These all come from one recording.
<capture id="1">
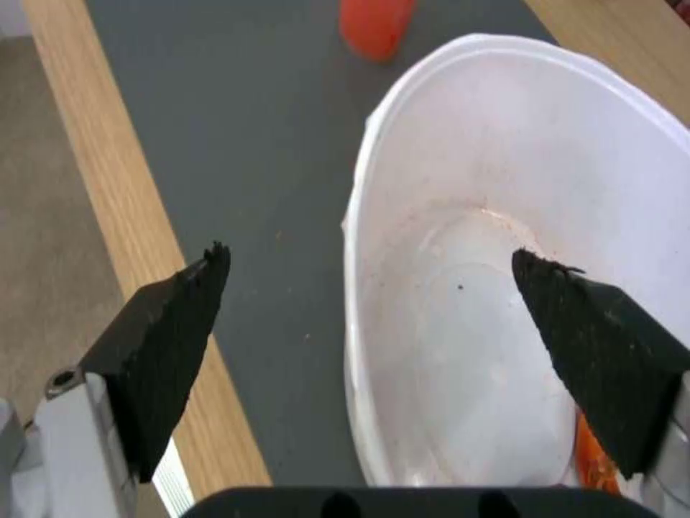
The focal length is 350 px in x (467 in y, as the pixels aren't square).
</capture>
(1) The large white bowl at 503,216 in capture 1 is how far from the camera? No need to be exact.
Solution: 25 centimeters
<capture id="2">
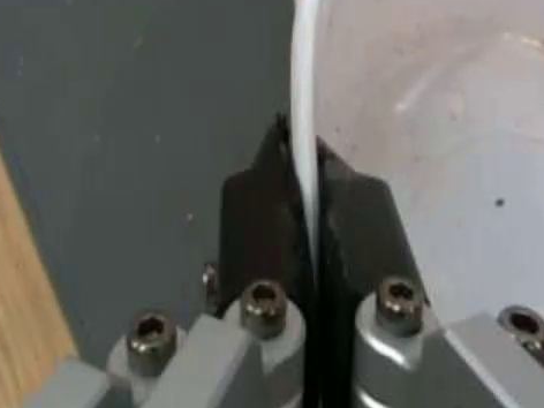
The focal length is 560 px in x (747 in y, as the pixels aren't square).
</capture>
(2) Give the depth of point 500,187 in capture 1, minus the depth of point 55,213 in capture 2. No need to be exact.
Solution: 7 centimeters
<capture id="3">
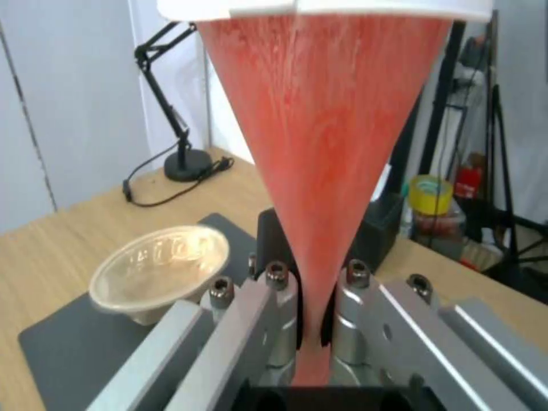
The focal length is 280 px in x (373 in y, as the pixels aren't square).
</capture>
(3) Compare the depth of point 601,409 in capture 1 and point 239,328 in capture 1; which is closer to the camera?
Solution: point 601,409 in capture 1
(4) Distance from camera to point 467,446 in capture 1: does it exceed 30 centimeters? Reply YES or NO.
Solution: NO
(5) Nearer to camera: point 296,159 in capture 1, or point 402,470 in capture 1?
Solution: point 402,470 in capture 1
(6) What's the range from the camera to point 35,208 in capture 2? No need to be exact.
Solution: 17 centimeters
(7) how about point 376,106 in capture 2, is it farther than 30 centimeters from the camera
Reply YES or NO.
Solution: NO
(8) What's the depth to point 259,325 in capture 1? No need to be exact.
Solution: 20 centimeters
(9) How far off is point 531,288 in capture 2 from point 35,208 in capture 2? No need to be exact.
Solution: 16 centimeters
